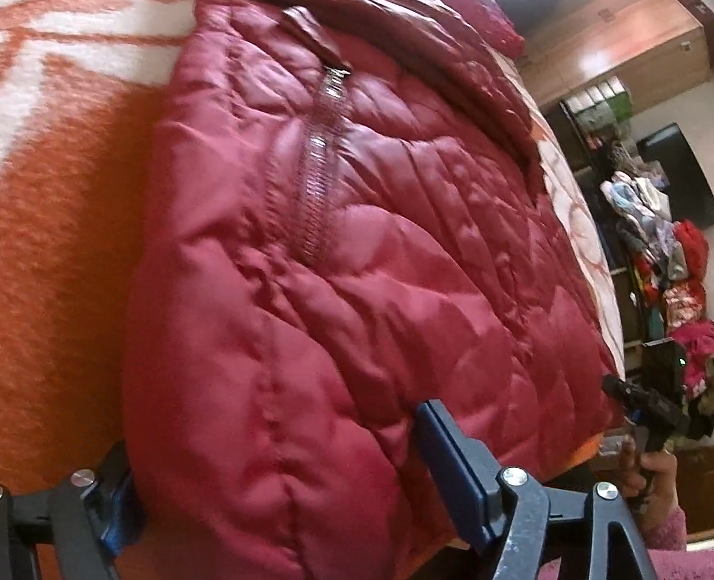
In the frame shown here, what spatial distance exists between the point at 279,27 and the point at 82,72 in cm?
11.7

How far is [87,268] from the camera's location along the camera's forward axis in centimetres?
10.2

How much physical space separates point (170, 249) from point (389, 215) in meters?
0.10

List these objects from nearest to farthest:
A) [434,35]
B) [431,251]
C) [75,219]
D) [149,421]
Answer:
[149,421] < [75,219] < [431,251] < [434,35]

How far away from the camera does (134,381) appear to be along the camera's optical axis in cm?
7.7

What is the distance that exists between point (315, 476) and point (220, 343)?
43mm

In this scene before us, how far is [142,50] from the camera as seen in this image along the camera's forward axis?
0.478 feet

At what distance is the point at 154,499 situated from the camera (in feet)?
0.22

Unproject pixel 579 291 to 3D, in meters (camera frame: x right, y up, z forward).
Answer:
(0.276, 0.003, 0.374)

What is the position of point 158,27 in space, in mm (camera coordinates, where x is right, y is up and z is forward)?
(-121, 180, 160)

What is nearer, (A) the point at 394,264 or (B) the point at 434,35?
(A) the point at 394,264

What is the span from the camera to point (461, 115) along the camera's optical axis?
0.991 ft

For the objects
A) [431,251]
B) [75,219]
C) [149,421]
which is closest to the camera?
[149,421]

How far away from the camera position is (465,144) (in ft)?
0.90

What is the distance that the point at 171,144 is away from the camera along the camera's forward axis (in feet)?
0.32

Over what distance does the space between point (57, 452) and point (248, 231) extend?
98 millimetres

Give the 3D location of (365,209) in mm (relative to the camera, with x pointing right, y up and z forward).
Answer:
(4, 34, 147)

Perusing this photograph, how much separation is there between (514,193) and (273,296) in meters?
0.30

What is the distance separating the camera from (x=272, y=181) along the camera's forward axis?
117 mm

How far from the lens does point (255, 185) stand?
0.356ft

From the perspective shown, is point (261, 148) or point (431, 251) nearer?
point (261, 148)

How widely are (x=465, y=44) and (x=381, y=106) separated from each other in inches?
8.47

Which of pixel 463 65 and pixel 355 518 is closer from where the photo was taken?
pixel 355 518
